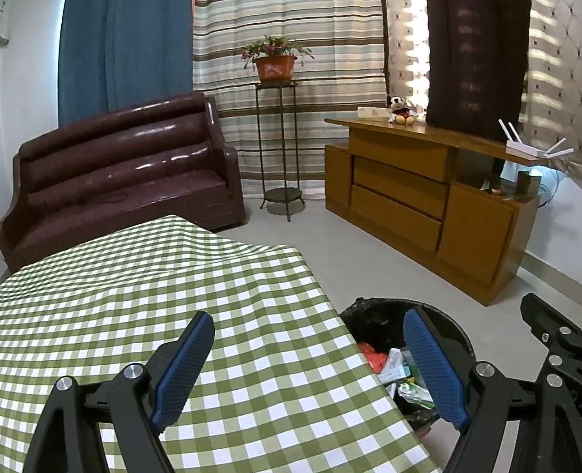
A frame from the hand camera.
Prompt: What's the camera depth reading for the surface at (187, 346), in metres? Format: JSON
Response: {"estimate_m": 0.086}

Prompt: Relative to the surface at (155, 367), how far back does the surface at (324, 46) sit, in metres? Format: JSON
Response: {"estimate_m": 1.668}

Prompt: I want to know how far the surface at (470, 245) is from the camera. Give it in metres. Format: JSON
Response: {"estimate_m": 1.015}

Prompt: Kindly provide the distance between the surface at (324, 46) and the surface at (470, 245). Give it in metres. Format: JSON
Response: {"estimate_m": 1.759}

Prompt: what's the real distance the surface at (247, 313) to the surface at (155, 367)
Give it in metres. Format: JSON
Response: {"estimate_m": 0.249}

Prompt: Estimate the camera's range to the surface at (247, 313). Give it in metres. Format: JSON
Response: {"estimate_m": 0.318}

